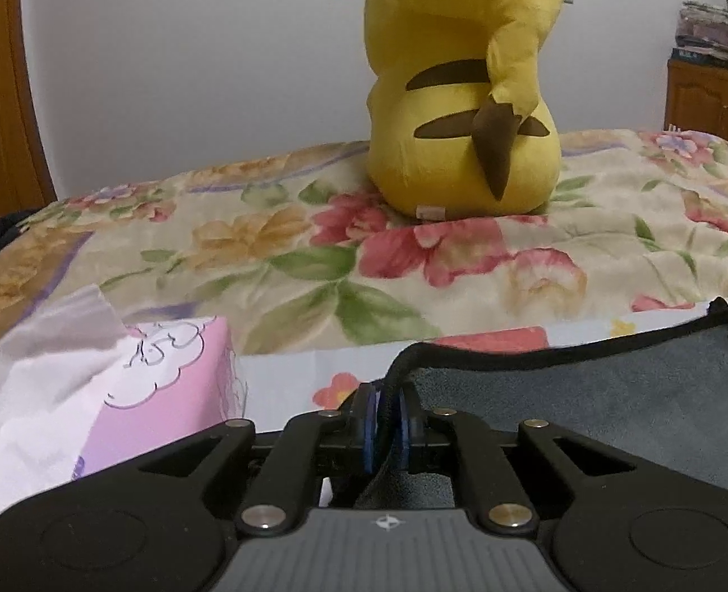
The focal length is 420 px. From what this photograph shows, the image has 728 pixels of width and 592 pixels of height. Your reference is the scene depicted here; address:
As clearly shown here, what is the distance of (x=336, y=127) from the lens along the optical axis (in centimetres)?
132.8

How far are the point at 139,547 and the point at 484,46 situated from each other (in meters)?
0.45

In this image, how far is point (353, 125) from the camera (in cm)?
132.8

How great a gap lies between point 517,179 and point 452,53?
150mm

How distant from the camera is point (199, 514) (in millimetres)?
58

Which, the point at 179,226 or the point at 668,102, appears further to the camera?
the point at 668,102

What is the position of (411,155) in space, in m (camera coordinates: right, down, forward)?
(0.047, -0.143, 0.407)

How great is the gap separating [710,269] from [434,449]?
0.41 metres

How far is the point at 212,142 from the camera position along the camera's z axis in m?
1.31

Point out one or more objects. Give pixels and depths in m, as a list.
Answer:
- pink tissue box [162, 385]: 0.152 m
- bed [274, 256]: 0.405 m
- large yellow plush toy [465, 77]: 0.376 m
- dark grey towel [611, 397]: 0.188 m

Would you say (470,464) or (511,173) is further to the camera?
(511,173)

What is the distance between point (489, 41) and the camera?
13.59 inches

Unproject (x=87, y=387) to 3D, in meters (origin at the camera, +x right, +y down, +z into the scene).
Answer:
(-0.115, 0.037, 0.142)

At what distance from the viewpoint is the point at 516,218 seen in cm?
41.5

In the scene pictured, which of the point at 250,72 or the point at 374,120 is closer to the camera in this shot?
the point at 374,120

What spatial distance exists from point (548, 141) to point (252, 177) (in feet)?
1.43

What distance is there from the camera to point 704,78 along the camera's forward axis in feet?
3.34

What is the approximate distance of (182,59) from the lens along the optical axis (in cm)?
113.6
